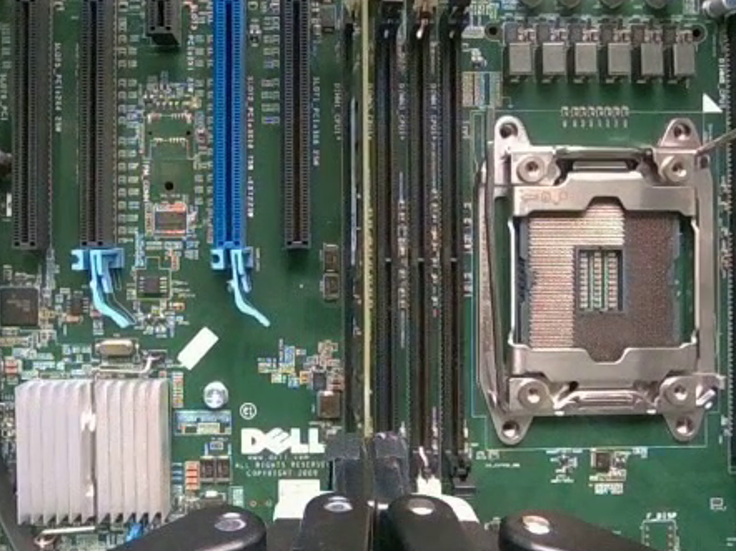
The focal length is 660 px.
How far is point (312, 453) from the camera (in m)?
0.21
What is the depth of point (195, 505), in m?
0.20
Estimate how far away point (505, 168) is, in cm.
20.7
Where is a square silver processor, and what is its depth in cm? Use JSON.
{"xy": [595, 303], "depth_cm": 20.6}
